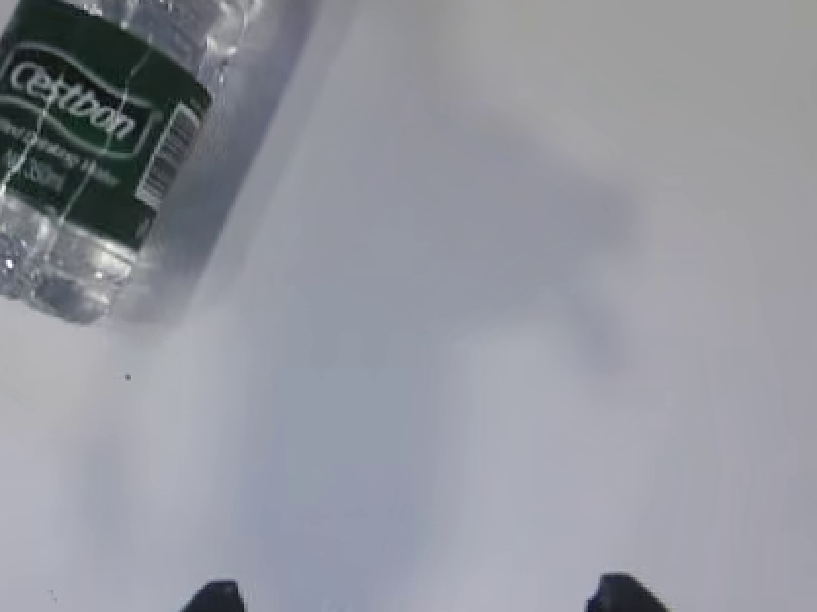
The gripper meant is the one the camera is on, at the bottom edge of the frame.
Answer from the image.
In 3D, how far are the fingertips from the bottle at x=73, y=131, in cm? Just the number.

20.0

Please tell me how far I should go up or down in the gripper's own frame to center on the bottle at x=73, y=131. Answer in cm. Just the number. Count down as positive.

-3.2

